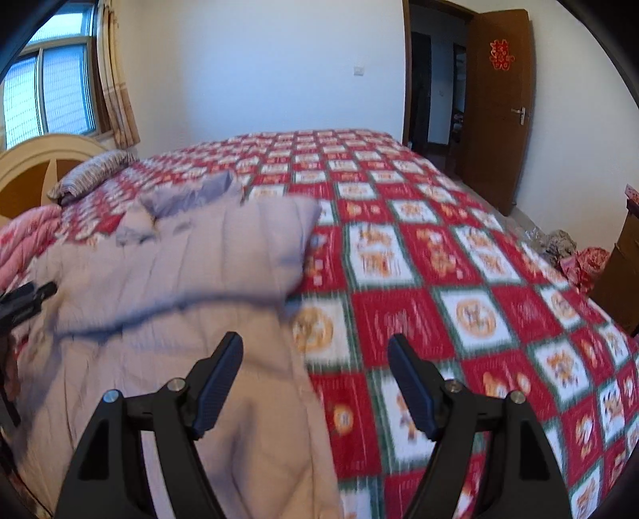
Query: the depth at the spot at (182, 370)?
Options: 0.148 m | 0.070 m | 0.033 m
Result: 0.148 m
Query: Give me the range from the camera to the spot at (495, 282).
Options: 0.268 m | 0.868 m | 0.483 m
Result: 0.268 m
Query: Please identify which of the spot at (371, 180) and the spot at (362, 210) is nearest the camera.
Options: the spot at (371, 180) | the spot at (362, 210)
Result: the spot at (362, 210)
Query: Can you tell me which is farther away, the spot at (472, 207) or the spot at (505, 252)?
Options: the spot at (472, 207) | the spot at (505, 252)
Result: the spot at (472, 207)
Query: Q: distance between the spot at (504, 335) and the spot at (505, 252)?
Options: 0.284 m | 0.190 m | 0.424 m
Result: 0.190 m
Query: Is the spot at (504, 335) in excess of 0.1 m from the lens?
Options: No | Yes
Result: Yes
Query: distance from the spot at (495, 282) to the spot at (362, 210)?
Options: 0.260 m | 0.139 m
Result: 0.260 m
